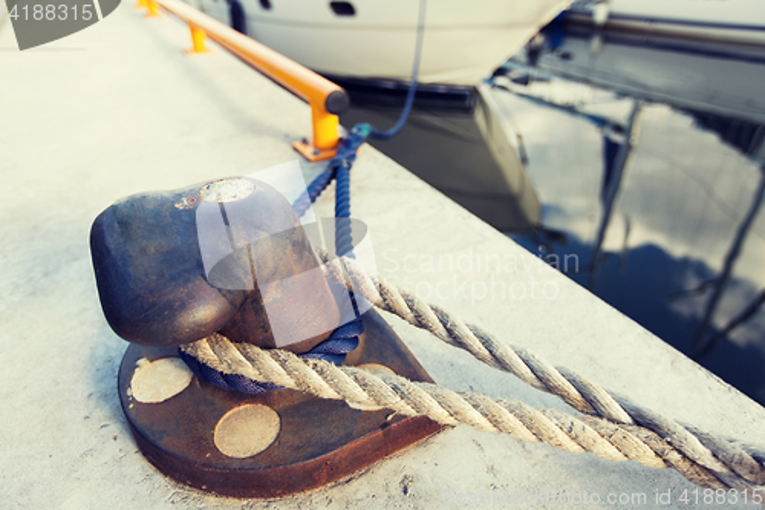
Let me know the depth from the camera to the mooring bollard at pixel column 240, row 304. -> Roughly 611 mm.
